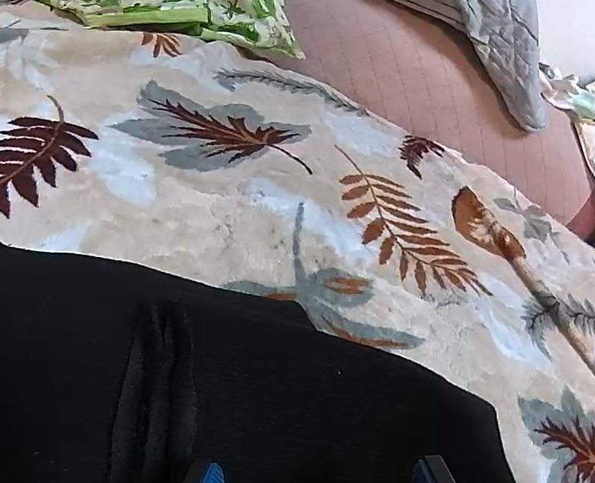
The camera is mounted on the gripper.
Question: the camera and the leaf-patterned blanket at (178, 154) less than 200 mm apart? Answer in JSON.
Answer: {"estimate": false}

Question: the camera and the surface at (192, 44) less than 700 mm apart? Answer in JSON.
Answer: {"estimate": true}

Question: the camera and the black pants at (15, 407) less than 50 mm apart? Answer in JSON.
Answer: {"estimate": false}

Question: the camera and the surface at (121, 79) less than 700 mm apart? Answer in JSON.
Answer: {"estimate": true}

